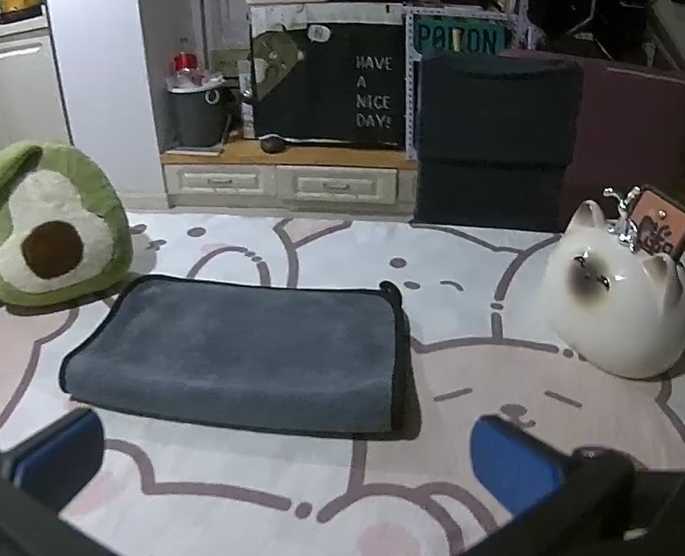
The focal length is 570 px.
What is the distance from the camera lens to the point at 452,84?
118.7cm

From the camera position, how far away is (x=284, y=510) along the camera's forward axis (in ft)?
1.260

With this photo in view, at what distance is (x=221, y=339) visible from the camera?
526 millimetres

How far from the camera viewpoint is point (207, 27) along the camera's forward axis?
94.68 inches

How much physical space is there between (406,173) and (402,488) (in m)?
1.929

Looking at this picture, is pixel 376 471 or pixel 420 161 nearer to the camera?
pixel 376 471

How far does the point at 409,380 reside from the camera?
1.632ft

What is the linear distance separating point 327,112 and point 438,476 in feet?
6.506

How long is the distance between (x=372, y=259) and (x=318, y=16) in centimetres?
166.7

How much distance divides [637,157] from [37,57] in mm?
2436

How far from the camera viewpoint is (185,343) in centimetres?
51.8

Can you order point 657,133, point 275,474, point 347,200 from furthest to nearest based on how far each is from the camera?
point 347,200, point 657,133, point 275,474

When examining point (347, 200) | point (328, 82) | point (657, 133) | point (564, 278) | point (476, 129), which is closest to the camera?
point (564, 278)

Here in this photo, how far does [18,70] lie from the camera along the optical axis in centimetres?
212.7

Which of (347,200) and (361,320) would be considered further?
(347,200)

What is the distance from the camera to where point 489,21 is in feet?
6.243

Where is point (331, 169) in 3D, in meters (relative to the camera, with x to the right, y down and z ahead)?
(-0.040, -0.434, 2.254)

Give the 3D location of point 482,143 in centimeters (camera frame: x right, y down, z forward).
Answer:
(32.6, -30.9, 126.2)

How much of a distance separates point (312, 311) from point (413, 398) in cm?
14.3

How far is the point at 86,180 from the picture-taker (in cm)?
58.3

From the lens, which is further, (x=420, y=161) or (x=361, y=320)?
(x=420, y=161)

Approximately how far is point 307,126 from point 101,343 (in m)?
1.886

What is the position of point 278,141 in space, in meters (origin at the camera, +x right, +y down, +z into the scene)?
(-0.258, -0.561, 2.276)
